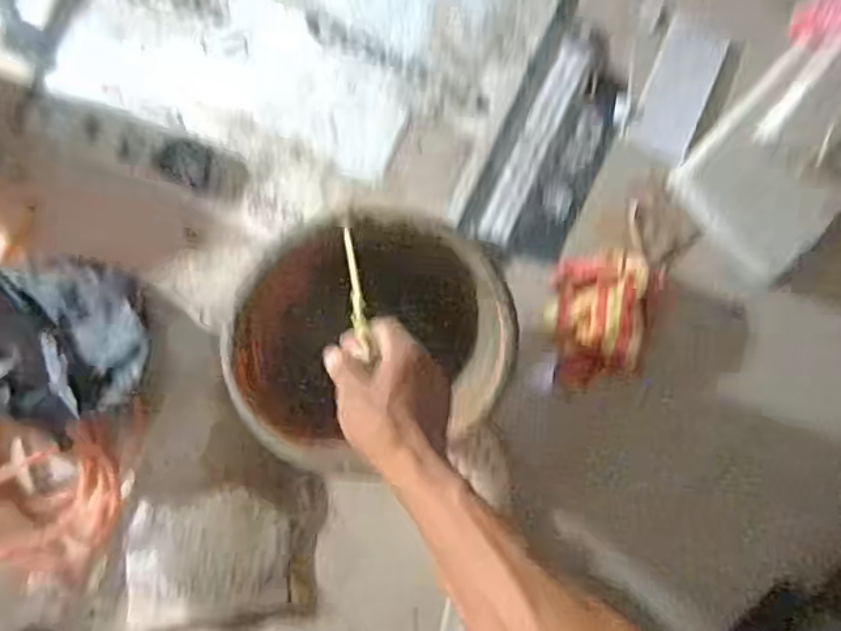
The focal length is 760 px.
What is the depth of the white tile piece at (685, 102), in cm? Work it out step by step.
Endpoints: (709, 27), (653, 159)
True size ~ 20.6 cm
Size in the image = sqrt((709 - 653)**2 + (159 - 27)**2) = 143 px
Distance = focal length * true size / size in the image = 760 * 20.6 / 143 = 109.5 cm
